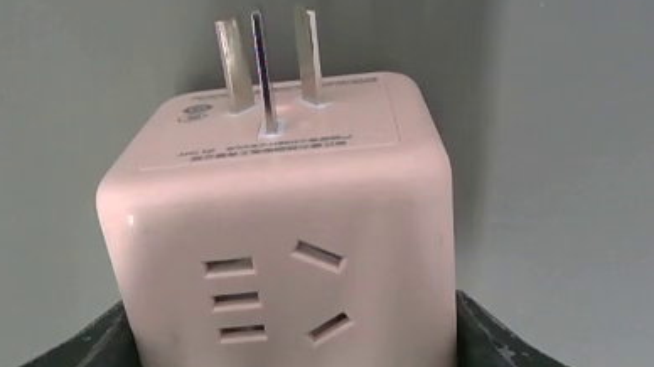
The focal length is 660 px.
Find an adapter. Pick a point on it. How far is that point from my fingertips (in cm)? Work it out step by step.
Where the fingertips would meet: pixel (305, 303), depth: about 14.9 cm
Adapter: pixel (278, 229), depth: about 10.4 cm
Ahead = object depth - fingertip depth = 10.4 - 14.9 = -4.5 cm
Right of the fingertips: about -0.3 cm
Down from the fingertips: about -1.8 cm
Total distance = sqrt(ahead^2 + right^2 + down^2) = sqrt((-4.5)^2 + (-0.3)^2 + (-1.8)^2) = 4.9 cm
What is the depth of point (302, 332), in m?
0.111
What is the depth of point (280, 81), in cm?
14.7
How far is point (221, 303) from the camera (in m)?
0.111
